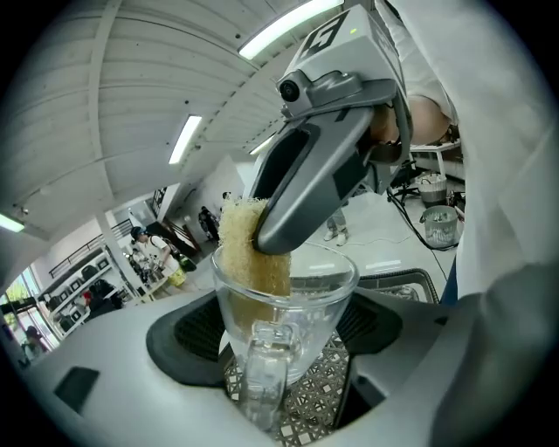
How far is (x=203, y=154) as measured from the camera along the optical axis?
297.8 cm

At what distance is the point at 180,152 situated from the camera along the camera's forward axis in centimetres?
181.2

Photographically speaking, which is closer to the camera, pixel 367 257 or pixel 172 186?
pixel 367 257

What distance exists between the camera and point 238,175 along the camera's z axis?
383.9 centimetres

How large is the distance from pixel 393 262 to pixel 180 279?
2.76 metres

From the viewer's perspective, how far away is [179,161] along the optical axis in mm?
2669

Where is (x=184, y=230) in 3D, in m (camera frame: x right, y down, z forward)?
(-3.861, 0.304, 4.646)

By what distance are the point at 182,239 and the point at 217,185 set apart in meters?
3.21

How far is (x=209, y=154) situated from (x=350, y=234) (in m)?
3.93

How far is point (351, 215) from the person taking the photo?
2.37m

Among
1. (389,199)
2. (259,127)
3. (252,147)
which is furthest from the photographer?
(252,147)

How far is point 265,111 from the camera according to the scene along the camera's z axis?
2573mm

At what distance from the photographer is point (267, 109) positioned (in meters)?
2.53

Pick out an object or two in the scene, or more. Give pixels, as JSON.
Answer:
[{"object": "clear glass cup", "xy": [282, 300]}]

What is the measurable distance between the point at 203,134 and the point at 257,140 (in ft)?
6.56

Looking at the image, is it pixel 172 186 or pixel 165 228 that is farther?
pixel 165 228

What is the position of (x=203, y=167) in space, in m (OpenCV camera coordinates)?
(-2.498, -1.839, 3.771)

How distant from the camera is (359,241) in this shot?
1601 millimetres
